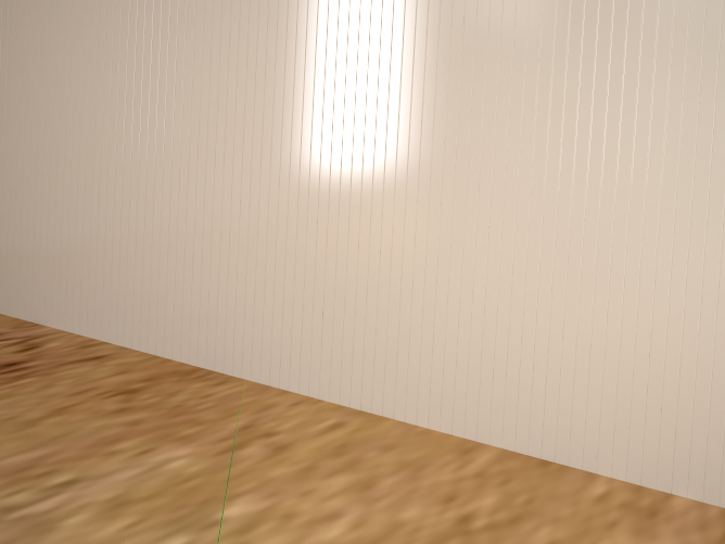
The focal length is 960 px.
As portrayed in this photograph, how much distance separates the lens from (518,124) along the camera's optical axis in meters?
3.27

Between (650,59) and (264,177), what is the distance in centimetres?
168

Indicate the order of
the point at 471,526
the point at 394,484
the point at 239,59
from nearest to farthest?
the point at 471,526, the point at 394,484, the point at 239,59

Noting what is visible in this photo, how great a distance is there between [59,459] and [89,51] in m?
2.04

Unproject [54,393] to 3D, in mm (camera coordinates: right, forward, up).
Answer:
(-1179, 3894, -456)

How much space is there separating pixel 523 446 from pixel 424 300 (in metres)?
0.62

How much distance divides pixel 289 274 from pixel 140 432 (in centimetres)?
84

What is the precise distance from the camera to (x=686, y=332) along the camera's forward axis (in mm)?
3037

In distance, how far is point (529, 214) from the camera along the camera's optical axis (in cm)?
330

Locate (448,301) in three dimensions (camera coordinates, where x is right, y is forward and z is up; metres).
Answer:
(0.31, 3.53, -0.11)

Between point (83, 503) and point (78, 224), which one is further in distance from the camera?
point (78, 224)

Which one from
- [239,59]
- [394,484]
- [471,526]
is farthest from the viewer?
[239,59]

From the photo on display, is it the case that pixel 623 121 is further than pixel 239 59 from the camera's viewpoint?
No

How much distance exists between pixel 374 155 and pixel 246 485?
127cm

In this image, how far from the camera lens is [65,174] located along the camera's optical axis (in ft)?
15.3

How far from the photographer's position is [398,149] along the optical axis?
3568mm

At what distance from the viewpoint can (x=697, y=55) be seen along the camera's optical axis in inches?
114

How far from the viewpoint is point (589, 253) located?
3.19 metres

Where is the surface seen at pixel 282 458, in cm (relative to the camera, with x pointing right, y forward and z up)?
(-26, 333, -61)

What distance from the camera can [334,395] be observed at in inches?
153

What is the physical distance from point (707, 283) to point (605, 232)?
37cm

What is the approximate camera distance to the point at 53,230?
15.6 feet

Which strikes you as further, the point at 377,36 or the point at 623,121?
the point at 377,36
